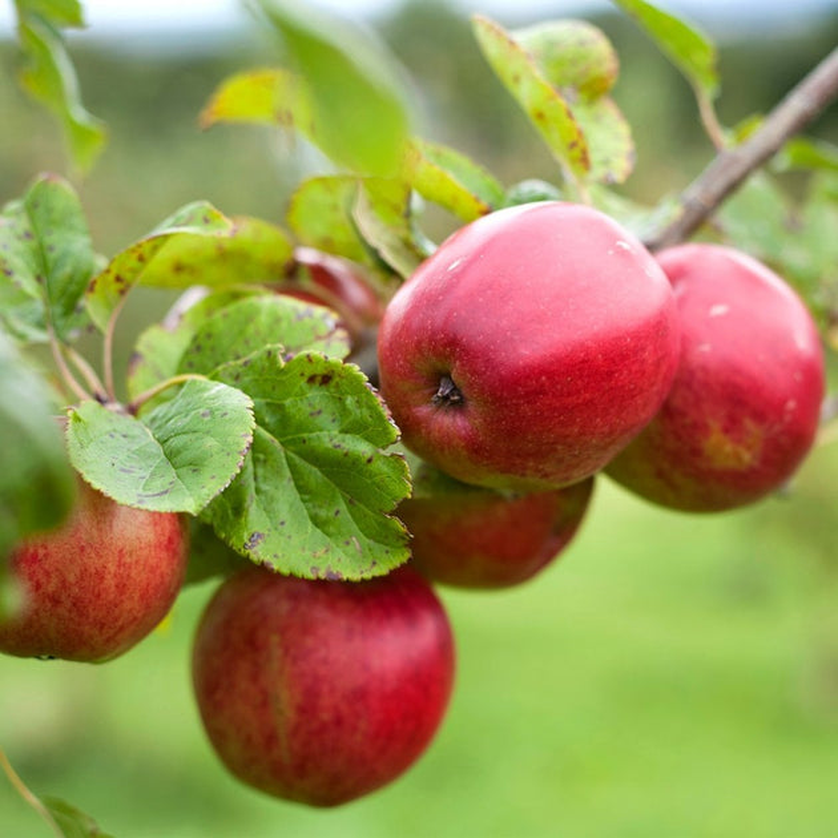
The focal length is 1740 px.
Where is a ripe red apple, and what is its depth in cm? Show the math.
Location: (530, 347)
Edges: (402, 432), (655, 262)
Span in pixels = sqrt((655 - 402)**2 + (432 - 262)**2) = 305 px
Actual span ~ 7.3 cm
Distance = focal length * actual span / span in pixels = 1740 * 7.3 / 305 = 41.6 cm
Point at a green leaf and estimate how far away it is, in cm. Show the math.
Location: (314, 471)
Edges: (293, 359), (335, 577)
Span in pixels = sqrt((335 - 293)**2 + (577 - 359)**2) = 222 px
Actual span ~ 5.2 cm
Distance = focal length * actual span / span in pixels = 1740 * 5.2 / 222 = 40.8 cm
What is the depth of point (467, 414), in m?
0.418
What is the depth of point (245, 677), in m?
0.480
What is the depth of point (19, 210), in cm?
44.4
